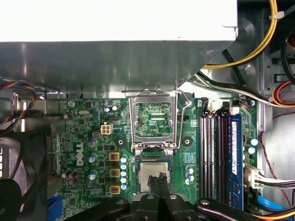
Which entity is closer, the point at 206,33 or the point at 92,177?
the point at 206,33

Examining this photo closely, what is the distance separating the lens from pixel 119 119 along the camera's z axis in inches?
8.19

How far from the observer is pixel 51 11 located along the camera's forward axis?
0.07 m

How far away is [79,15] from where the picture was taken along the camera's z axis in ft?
0.22

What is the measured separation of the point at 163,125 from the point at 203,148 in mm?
52

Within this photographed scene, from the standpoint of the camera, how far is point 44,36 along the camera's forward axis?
6.6cm

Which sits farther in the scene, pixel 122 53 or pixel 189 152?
pixel 189 152

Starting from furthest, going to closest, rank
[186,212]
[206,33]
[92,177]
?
1. [92,177]
2. [186,212]
3. [206,33]

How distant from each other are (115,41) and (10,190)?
0.12 m

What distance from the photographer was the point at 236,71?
21.5cm

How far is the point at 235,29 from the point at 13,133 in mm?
145

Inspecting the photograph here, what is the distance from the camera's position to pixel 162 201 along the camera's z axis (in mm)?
112

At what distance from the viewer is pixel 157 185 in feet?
0.47

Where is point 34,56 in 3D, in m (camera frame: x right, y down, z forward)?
(-0.053, -0.026, 0.084)

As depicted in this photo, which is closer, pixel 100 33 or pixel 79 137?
pixel 100 33

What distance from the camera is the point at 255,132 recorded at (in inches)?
8.20

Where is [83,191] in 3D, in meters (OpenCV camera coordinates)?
(-0.073, 0.091, 0.207)

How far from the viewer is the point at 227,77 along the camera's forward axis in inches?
8.61

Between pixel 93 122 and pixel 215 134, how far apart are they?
0.14 m

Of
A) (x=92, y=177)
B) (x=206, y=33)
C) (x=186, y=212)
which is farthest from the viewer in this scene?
(x=92, y=177)

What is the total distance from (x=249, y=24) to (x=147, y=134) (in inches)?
7.17

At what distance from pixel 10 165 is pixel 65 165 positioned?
0.212 feet

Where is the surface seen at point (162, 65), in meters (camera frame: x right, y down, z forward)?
(0.008, -0.026, 0.100)
